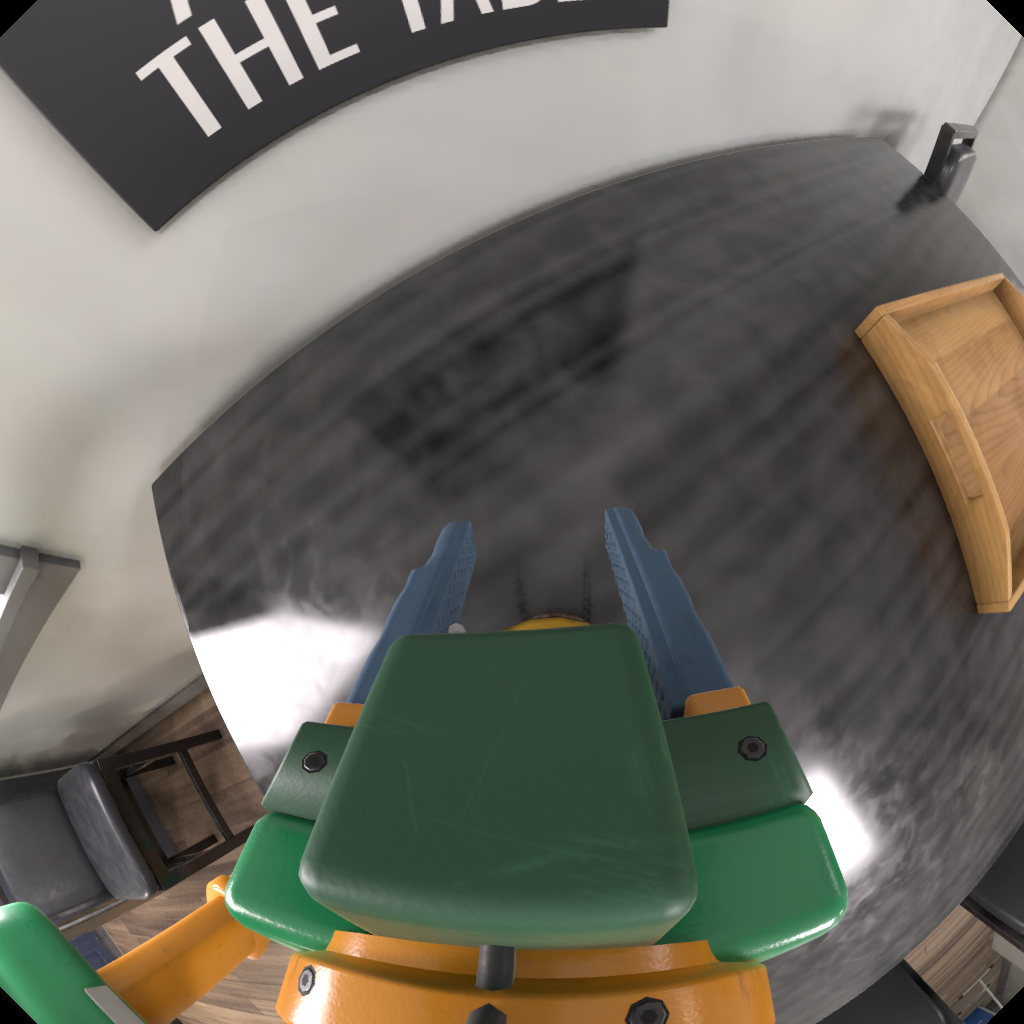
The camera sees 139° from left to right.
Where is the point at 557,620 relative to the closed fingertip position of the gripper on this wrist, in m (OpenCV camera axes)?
(0.009, 0.038, 0.008)

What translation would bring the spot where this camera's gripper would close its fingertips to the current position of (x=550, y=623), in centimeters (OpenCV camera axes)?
(0.6, 3.9, 0.9)

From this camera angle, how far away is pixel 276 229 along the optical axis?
0.879 feet

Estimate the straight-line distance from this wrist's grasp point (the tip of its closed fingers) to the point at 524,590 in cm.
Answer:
12.0

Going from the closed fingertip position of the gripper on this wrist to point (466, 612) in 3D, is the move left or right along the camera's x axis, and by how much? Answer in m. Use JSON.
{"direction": "left", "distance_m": 0.042}

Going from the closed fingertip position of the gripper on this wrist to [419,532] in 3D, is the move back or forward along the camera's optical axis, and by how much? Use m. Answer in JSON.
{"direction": "forward", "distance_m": 0.128}

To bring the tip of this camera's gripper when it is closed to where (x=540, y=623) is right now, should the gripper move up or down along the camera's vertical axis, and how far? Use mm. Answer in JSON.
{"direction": "down", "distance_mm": 39}

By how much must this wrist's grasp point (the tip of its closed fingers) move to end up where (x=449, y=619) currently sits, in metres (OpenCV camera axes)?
(-0.029, 0.023, -0.049)

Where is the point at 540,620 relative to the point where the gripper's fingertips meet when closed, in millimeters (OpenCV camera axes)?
(1, 38, 10)

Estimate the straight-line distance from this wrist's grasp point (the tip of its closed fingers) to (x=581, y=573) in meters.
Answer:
0.120

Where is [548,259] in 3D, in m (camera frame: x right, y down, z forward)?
(0.033, -0.232, 0.338)

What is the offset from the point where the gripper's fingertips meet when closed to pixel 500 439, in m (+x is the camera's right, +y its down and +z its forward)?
(-0.019, -0.062, 0.136)

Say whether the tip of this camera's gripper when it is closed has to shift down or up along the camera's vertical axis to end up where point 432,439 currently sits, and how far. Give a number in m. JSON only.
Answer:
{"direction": "up", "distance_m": 0.063}

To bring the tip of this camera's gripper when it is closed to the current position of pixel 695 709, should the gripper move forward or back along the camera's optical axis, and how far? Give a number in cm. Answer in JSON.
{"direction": "back", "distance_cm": 10.1}

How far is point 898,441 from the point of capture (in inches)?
10.39

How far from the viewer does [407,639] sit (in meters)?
0.050

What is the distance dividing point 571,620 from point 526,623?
0.064 feet

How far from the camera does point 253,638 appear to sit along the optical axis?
0.295 m
